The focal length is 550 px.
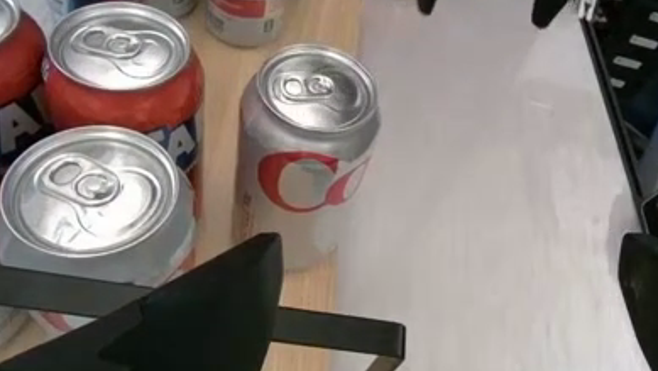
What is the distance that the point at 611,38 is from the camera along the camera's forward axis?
776 millimetres

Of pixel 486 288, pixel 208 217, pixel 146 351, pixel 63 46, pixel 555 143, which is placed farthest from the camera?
pixel 555 143

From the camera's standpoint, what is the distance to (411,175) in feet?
1.45

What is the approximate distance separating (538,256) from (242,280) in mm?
379

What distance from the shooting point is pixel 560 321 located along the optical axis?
0.39 m

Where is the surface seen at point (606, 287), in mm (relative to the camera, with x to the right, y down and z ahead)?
(220, 81, 414)

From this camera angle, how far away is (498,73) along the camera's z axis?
21.37 inches

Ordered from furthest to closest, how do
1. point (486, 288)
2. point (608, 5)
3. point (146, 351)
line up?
point (608, 5)
point (486, 288)
point (146, 351)

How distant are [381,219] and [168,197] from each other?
23.1 centimetres

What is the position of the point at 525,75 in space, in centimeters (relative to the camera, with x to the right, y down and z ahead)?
(20.6, -11.5, 55.1)

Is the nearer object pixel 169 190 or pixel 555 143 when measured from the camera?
pixel 169 190

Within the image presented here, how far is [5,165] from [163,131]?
7.5 cm

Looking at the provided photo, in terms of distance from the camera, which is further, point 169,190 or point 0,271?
point 169,190

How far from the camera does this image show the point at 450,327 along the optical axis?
1.215 feet

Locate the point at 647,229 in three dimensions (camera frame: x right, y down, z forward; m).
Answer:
(0.275, 0.039, 0.444)

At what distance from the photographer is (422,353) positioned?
1.172 ft

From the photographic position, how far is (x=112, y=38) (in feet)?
0.78

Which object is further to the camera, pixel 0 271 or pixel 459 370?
pixel 459 370

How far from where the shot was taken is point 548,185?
1.529 feet

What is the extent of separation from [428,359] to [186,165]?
0.20m

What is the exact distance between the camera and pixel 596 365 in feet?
1.23

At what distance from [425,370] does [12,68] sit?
0.908ft

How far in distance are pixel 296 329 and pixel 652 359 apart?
0.10 meters
